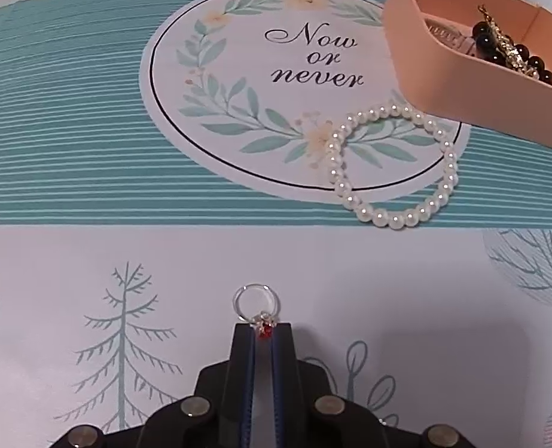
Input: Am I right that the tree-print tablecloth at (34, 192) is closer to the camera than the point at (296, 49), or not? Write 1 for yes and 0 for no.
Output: 1
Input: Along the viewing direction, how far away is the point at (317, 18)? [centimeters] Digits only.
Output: 22.6
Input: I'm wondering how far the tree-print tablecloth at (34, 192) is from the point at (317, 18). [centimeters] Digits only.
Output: 20.8
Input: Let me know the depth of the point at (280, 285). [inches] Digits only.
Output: 5.6
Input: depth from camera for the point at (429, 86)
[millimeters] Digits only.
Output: 177
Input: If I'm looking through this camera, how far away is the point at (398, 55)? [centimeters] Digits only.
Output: 20.2
